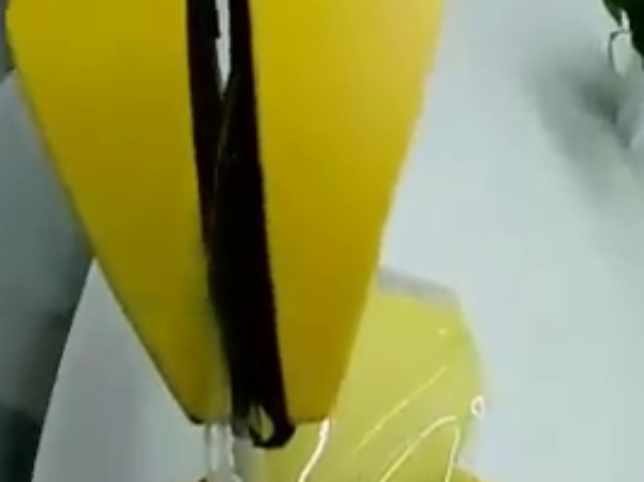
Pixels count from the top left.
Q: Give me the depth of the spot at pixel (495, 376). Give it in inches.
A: Roughly 15.6in
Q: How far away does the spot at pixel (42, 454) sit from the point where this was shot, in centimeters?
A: Roughly 33.0cm
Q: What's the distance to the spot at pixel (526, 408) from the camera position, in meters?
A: Roughly 0.378m
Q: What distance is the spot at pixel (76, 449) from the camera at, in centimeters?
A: Roughly 33.7cm
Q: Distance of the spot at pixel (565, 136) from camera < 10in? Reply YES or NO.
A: NO
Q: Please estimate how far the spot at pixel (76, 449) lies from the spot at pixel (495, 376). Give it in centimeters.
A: Roughly 34.0cm
